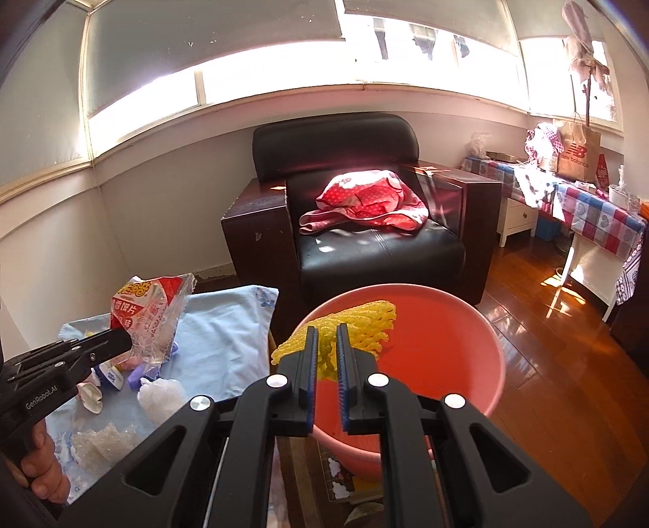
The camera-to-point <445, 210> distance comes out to 80.7 cm.
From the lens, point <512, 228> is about 128.3 cm away.
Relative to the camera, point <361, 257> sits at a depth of 73.2 cm.
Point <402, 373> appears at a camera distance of 35.8 cm.
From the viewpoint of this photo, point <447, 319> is 28.1 cm away.
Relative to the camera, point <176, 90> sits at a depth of 92.0 cm.
